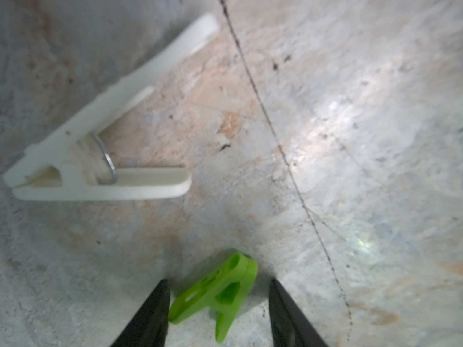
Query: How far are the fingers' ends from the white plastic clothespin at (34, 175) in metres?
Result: ~0.084 m
